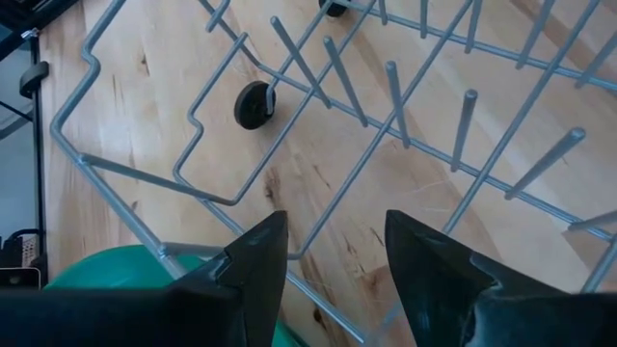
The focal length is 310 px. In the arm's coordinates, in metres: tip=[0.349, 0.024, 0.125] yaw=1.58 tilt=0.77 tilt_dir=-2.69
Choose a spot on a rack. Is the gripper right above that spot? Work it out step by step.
Rack: pixel (255, 96)
Where the gripper would land: (392, 250)
Gap right in the picture ~ -0.103 m
Gap up in the picture ~ 0.133 m
Picture right, in the arm's axes = (cos(yaw), sin(yaw)) = (cos(1.58), sin(1.58)) = (-0.009, 1.000)
Picture up, in the arm's axes = (-sin(yaw), cos(yaw)) = (-1.000, -0.009)
Move = gap right * picture right + gap up * picture up = -0.103 * (-0.009, 1.000) + 0.133 * (-1.000, -0.009) = (-0.132, -0.104) m
New position = tip + move = (0.349, 0.024) + (-0.132, -0.104) = (0.217, -0.080) m
Length of the move = sqrt((-0.132)**2 + (-0.104)**2) = 0.168 m
Lined up (within 0.02 m)? 0.168 >= 0.02, so no
